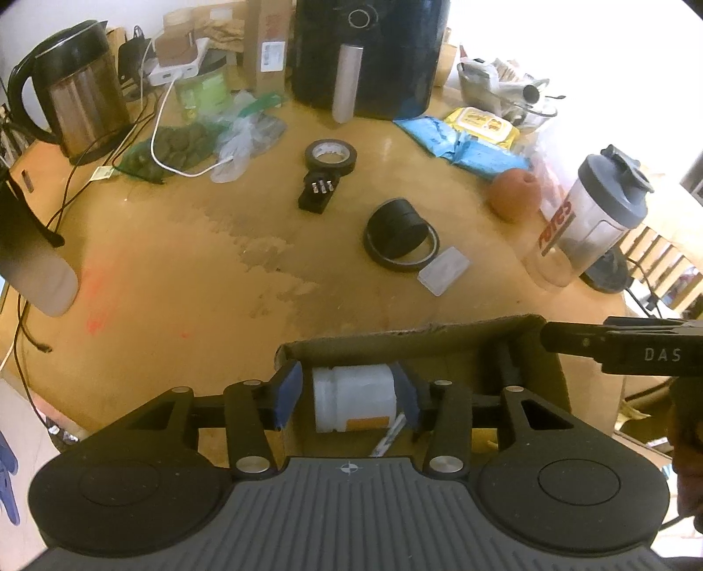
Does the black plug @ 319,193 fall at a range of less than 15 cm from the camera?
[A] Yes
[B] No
B
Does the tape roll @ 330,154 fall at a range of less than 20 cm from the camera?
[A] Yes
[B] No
B
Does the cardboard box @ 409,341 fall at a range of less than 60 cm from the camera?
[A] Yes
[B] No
A
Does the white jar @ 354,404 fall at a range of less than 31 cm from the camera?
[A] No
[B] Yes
B
